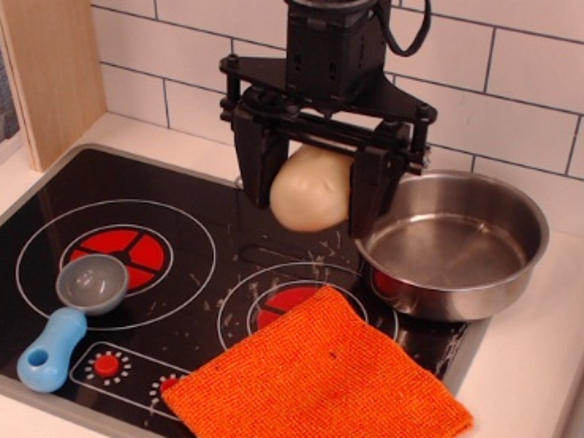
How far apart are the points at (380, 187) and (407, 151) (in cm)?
1.9
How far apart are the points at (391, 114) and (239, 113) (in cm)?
7.1
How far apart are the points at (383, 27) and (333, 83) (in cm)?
4.0
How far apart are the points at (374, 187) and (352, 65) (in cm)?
5.2
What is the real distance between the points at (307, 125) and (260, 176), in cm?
3.6
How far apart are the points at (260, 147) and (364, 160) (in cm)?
5.4
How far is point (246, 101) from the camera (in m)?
0.433
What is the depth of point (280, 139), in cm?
45.7
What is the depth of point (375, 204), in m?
0.425
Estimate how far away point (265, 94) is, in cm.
43.4
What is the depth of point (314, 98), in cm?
40.9
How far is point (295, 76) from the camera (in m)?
0.407
